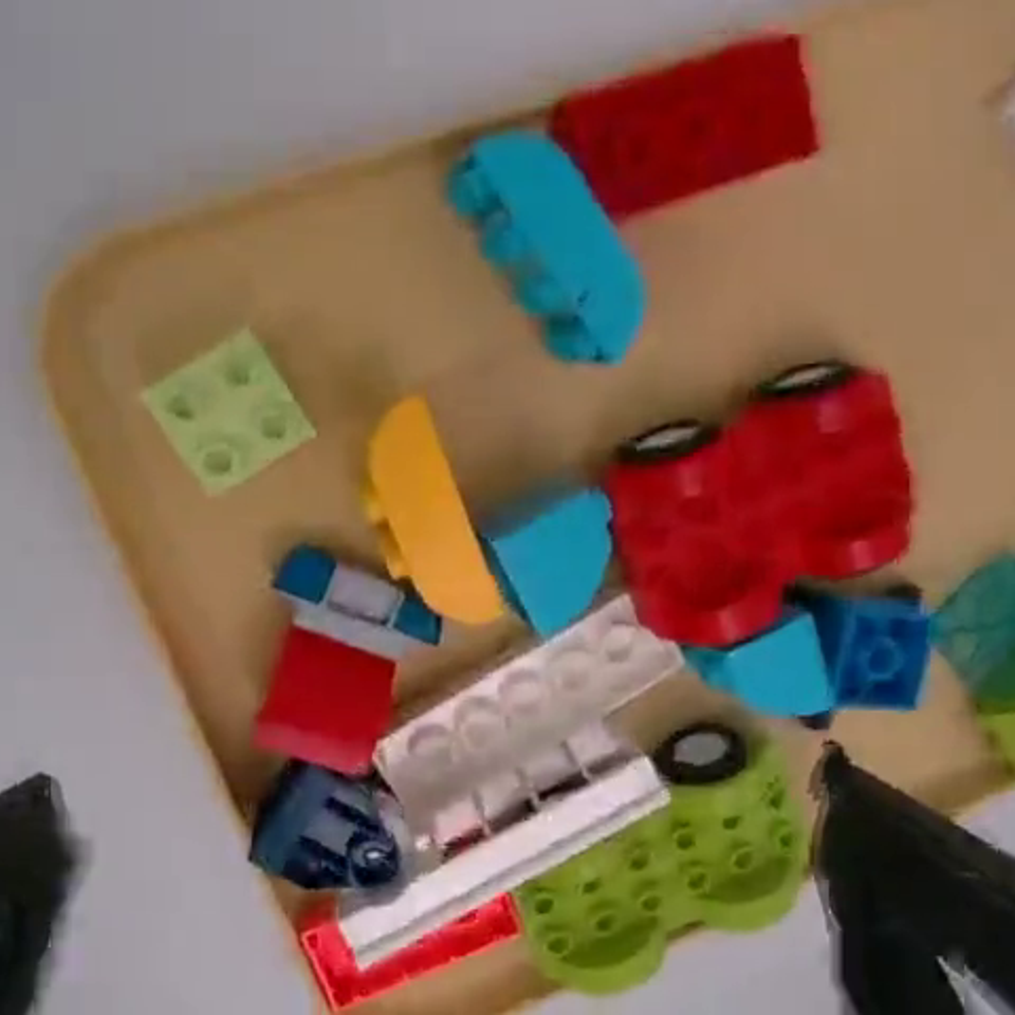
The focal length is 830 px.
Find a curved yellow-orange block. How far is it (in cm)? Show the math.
Location: (428, 510)
Opposite edges: (382, 417), (460, 622)
Apparent size = √((460 - 382)² + (622 - 417)²) = 219 px
Real size ≈ 5.8 cm
Depth = focal length · real size / apparent size = 830 · 5.8 / 219 = 22.0 cm
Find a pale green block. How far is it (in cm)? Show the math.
Location: (229, 413)
Opposite edges: (173, 448), (285, 379)
Apparent size = √((285 - 173)² + (448 - 379)²) = 132 px
Real size ≈ 3.3 cm
Depth = focal length · real size / apparent size = 830 · 3.3 / 132 = 20.8 cm
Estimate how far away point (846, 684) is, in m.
0.254
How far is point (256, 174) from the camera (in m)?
0.221
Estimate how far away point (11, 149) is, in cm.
20.9
